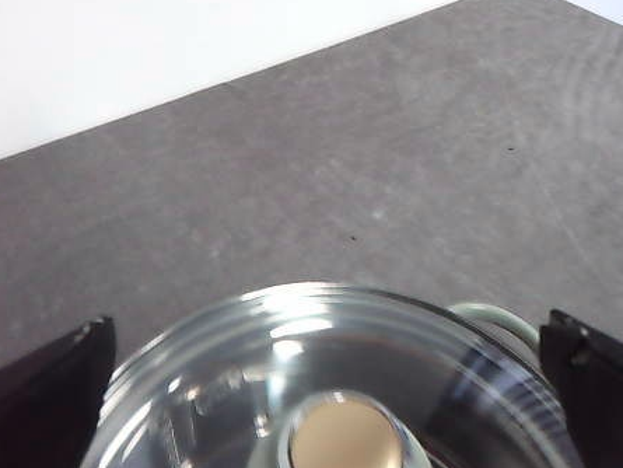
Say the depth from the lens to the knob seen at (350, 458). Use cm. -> 22.5 centimeters
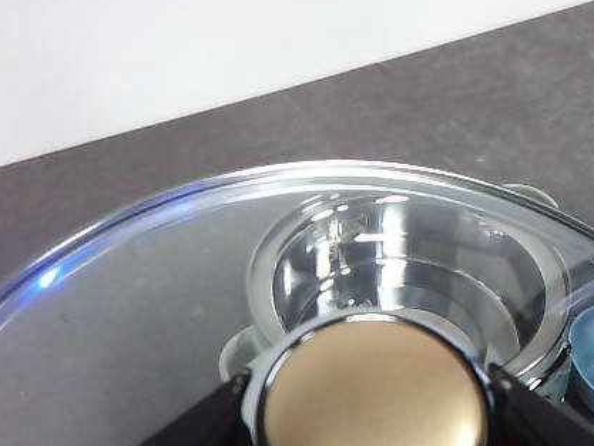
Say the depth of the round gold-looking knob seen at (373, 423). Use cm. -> 9.7 centimeters
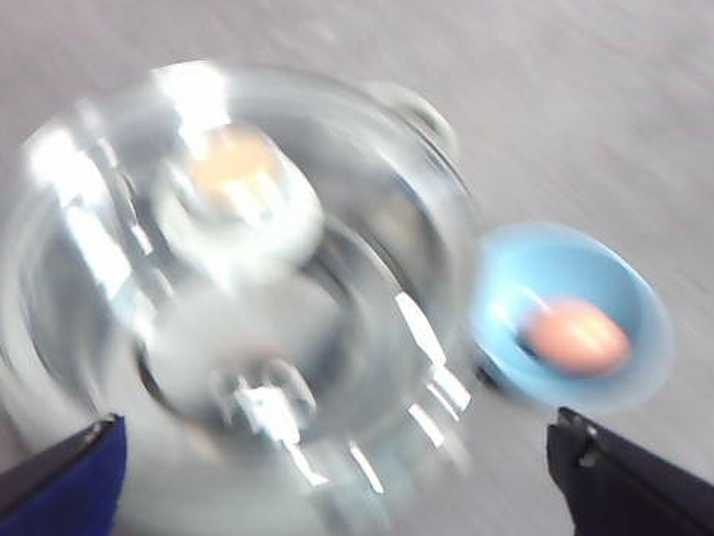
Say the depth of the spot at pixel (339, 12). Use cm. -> 63.7 centimeters
